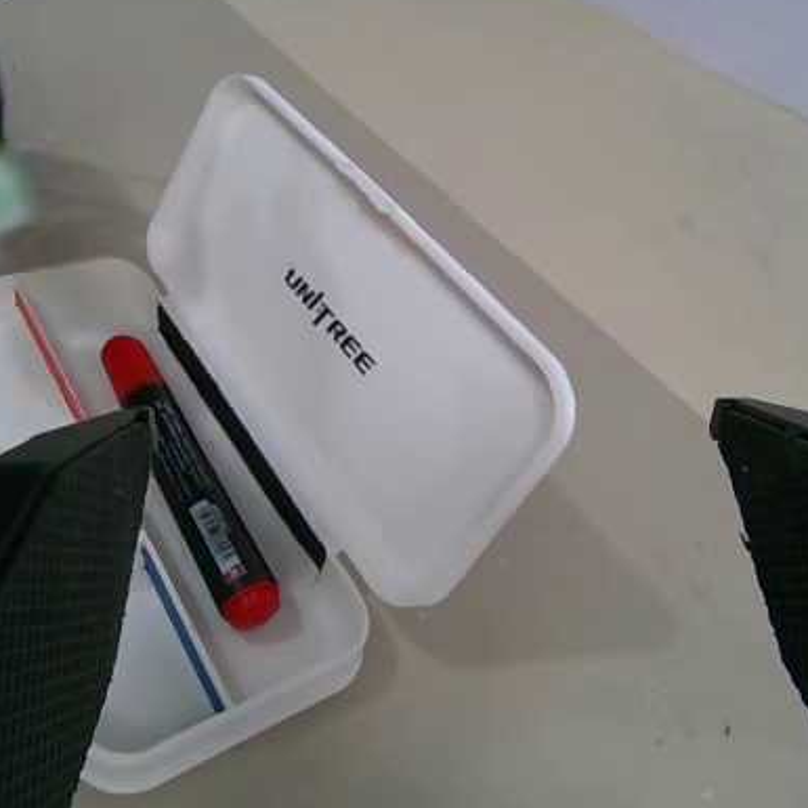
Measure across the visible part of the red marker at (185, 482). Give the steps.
Actual size ≈ 1.7 cm
Edges: (163, 495), (211, 468)
Apparent size = √((211 - 163)² + (495 - 468)²) = 55 px
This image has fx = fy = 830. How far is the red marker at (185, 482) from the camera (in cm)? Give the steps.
Depth = focal length · actual size / apparent size = 830 · 1.7 / 55 = 25.7 cm
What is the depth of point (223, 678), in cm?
23.1
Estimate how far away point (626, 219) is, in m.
0.490
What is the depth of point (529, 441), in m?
0.207
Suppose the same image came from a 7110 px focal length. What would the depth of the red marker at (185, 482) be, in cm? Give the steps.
Depth = focal length · actual size / apparent size = 7110 · 1.7 / 55 = 219.8 cm
